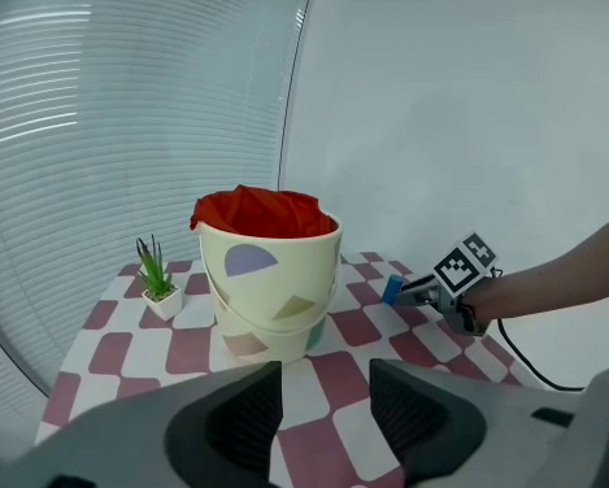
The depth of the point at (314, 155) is 89.0cm.
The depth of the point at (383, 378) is 7.1cm.
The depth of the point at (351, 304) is 38.8cm.
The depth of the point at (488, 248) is 22.2cm.
